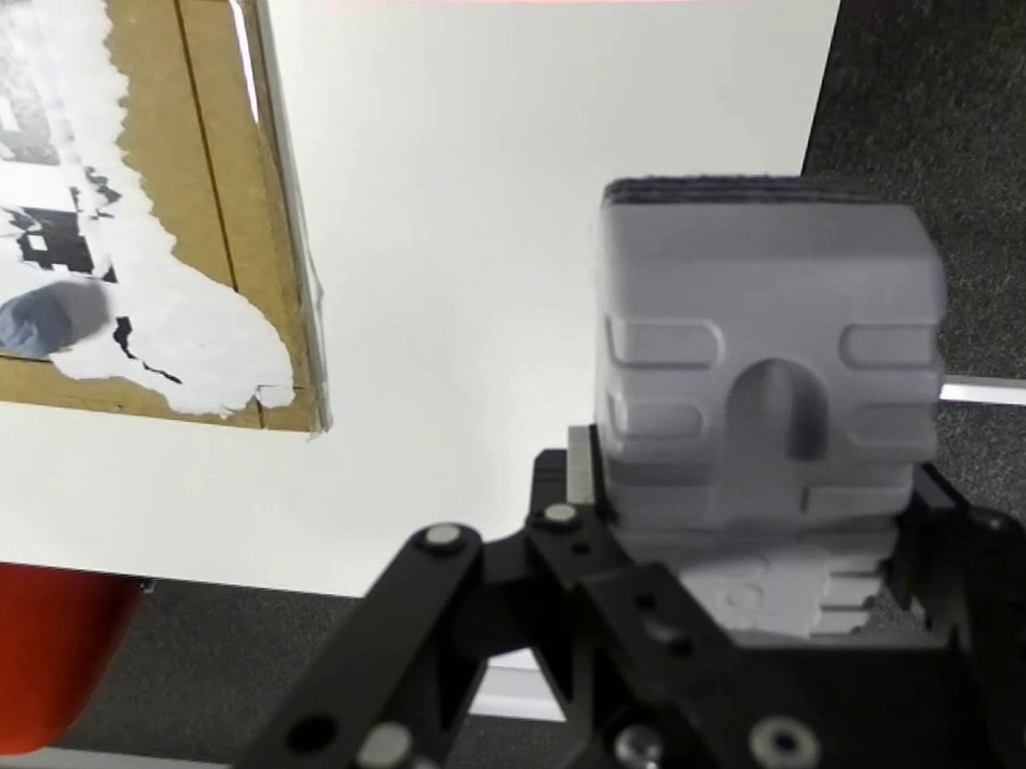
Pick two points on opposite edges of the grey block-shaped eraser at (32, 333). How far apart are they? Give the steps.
Physical span ≈ 2.5 cm
Edges: (15, 297), (44, 356)
Span in the image = √((44 - 15)² + (356 - 297)²) = 66 px
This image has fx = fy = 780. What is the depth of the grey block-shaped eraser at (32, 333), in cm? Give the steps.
Depth = focal length × physical span / span in the image = 780 × 2.5 / 66 = 29.5 cm
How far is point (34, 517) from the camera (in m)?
0.408
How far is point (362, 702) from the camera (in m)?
0.087
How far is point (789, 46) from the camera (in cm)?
25.1
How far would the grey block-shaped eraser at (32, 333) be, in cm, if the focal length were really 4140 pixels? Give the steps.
Depth = focal length × physical span / span in the image = 4140 × 2.5 / 66 = 156.8 cm
